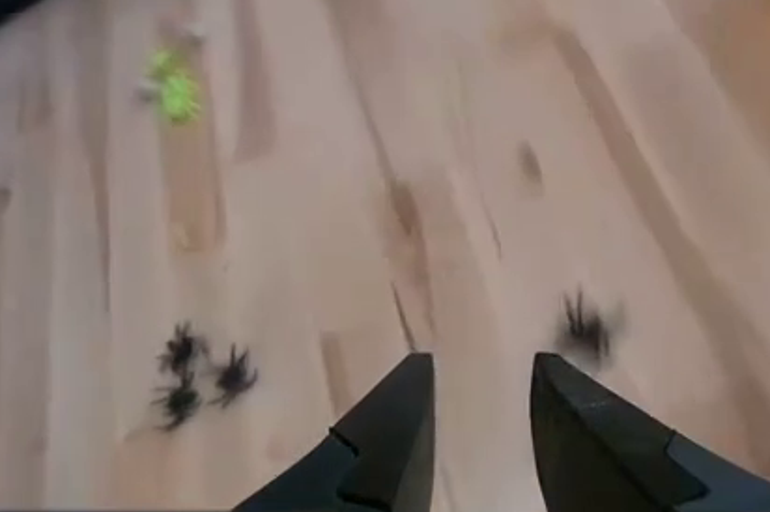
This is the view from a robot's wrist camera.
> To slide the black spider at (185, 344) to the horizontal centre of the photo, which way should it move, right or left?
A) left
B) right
B
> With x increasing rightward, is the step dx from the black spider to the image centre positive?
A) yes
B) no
A
